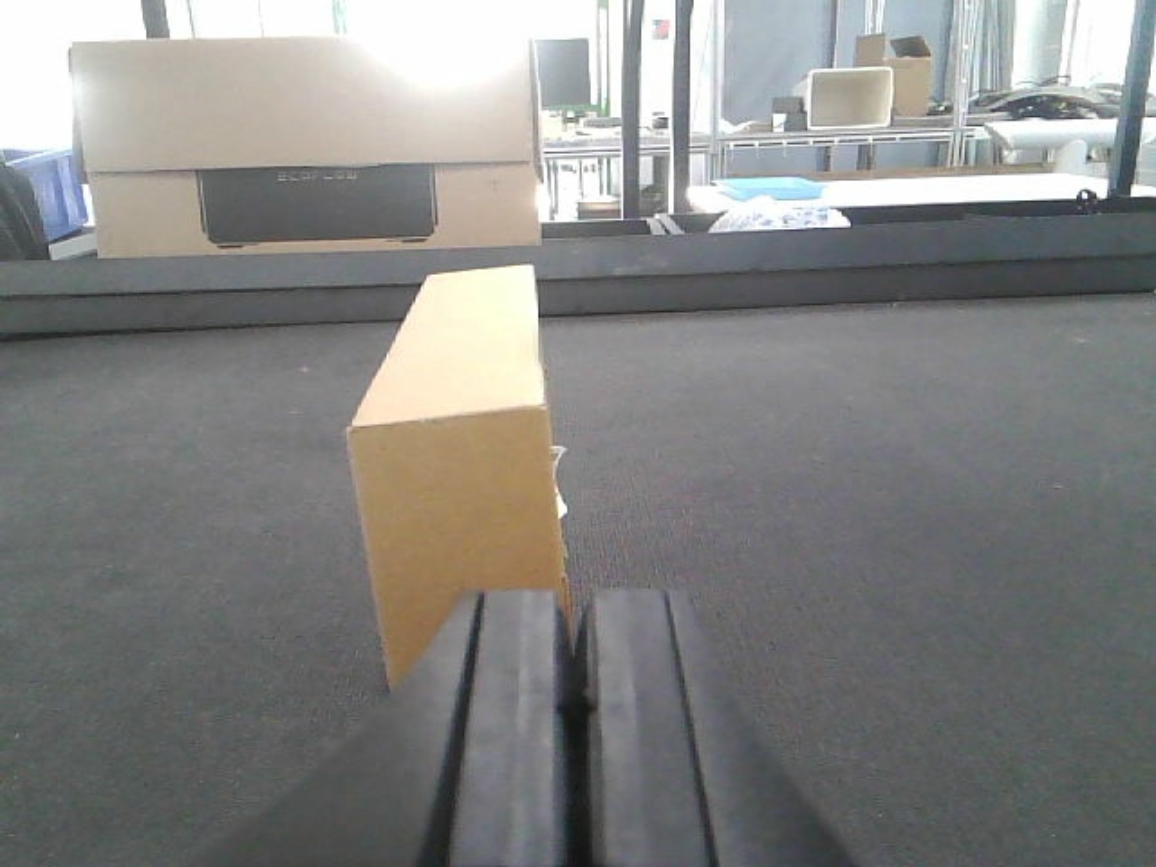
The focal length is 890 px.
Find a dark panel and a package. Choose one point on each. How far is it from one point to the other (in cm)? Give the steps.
Dark panel: at (318, 205), depth ≈ 95.9 cm
Package: at (457, 450), depth ≈ 24.3 cm
Offset in the image plane ≈ 32.0 cm
Depth offset = 95.9 - 24.3 = 71.6 cm
Total distance = √(offset in the image plane² + depth offset²) = √(32.0² + 71.6²) = 78.4 cm
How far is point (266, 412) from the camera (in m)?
0.706
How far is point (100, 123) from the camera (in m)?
0.925
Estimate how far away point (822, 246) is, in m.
0.965
